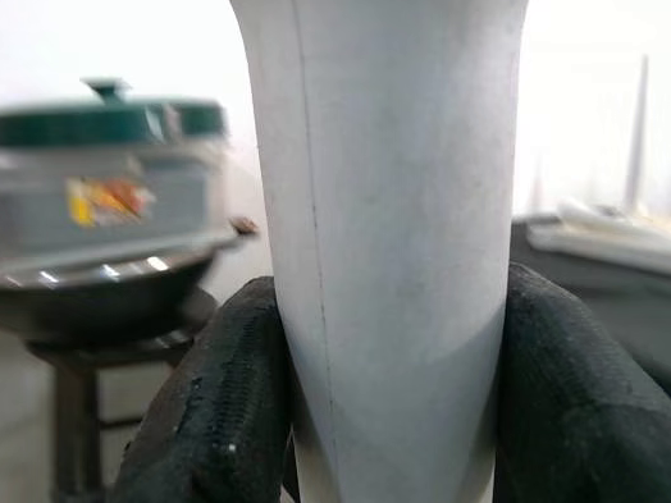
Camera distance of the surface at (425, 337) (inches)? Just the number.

2.7

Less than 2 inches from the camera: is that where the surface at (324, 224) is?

no

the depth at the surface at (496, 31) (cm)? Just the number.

6.0

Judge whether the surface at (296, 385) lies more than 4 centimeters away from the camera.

yes

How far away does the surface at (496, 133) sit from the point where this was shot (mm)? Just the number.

66

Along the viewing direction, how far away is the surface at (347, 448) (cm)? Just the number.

8.0

